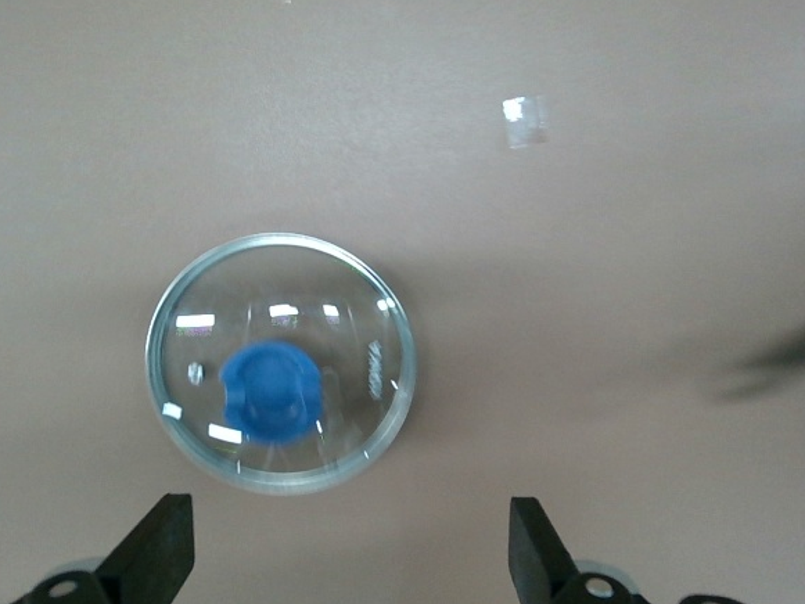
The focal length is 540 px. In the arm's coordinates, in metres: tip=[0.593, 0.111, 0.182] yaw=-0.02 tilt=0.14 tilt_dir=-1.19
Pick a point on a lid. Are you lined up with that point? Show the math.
Lid: pixel (341, 299)
Where the gripper would land: (355, 340)
Error right in the picture ≈ -0.008 m
Error up in the picture ≈ 0.027 m
Picture right, in the arm's axes = (cos(yaw), sin(yaw)) = (cos(-0.02), sin(-0.02)) = (1.000, -0.020)
Picture up, in the arm's axes = (-sin(yaw), cos(yaw)) = (0.020, 1.000)
Move = error right · picture right + error up · picture up = -0.008 · (1.000, -0.020) + 0.027 · (0.020, 1.000) = (-0.007, 0.027) m
Goal = tip + move = (0.593, 0.111) + (-0.007, 0.027) = (0.586, 0.138) m
Distance to move = √((-0.007)² + 0.027²) = 0.028 m
Lined up (within 0.02 m)? 0.028 ≥ 0.02, so no
